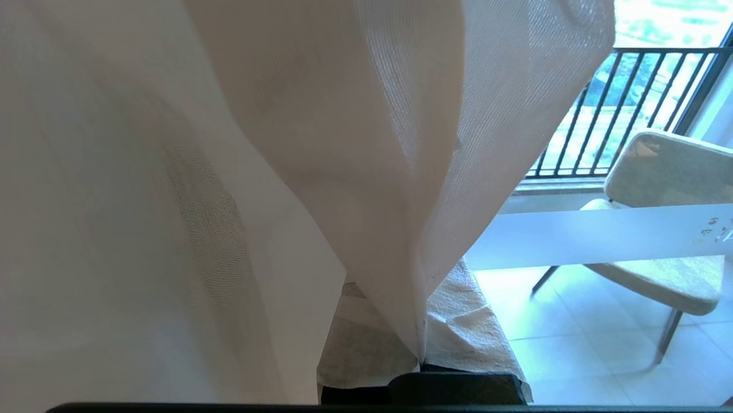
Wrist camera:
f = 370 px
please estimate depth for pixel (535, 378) 1.37 metres.
